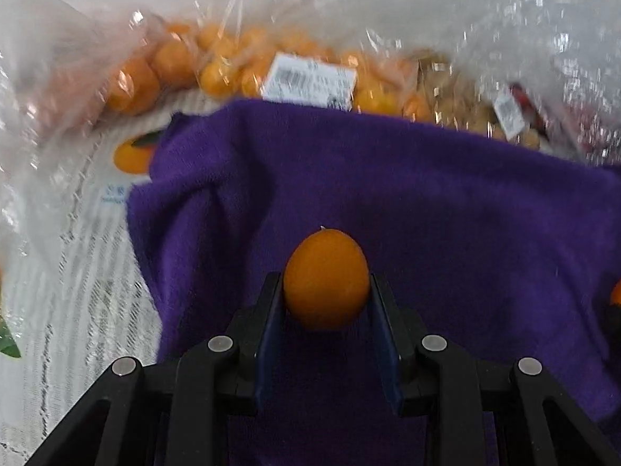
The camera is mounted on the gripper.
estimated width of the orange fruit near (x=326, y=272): 2.9 centimetres
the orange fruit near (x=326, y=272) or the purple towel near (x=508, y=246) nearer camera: the orange fruit
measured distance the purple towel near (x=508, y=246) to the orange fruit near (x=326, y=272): 13.3 centimetres
